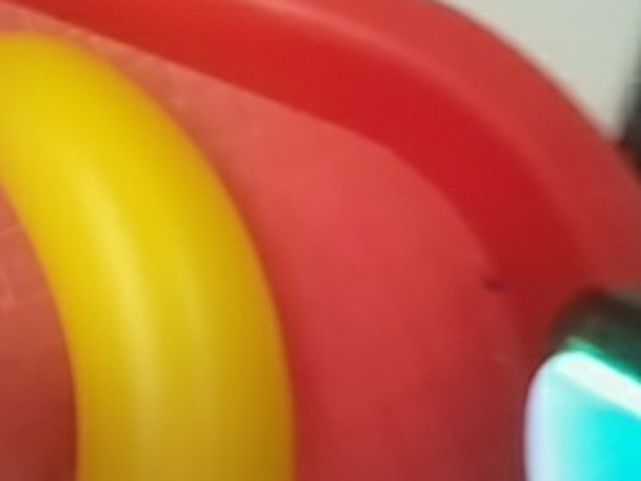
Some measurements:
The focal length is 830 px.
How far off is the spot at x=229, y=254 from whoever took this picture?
It's about 3.9 inches away.
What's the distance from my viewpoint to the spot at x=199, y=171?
It's 4.0 inches away.
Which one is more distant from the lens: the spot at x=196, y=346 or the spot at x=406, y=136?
It would be the spot at x=406, y=136.
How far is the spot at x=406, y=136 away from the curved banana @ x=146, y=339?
roughly 1.8 inches
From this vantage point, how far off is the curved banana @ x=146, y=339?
About 3.7 inches.
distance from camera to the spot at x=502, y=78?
About 4.3 inches from the camera.
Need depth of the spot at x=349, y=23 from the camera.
About 4.2 inches.
